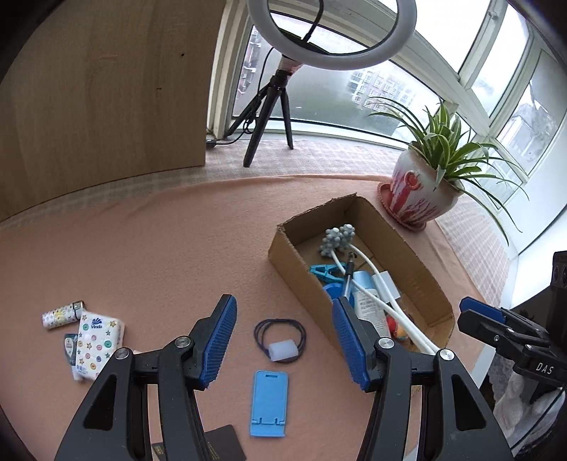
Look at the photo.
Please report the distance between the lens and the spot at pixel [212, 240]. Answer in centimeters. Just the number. 29.1
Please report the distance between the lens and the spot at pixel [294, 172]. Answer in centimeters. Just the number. 43.8
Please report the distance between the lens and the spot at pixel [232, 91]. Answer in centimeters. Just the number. 37.2
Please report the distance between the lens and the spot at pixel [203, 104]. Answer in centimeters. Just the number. 29.4
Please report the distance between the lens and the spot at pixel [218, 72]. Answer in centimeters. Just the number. 32.6
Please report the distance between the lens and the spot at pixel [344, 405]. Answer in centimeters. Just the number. 20.6
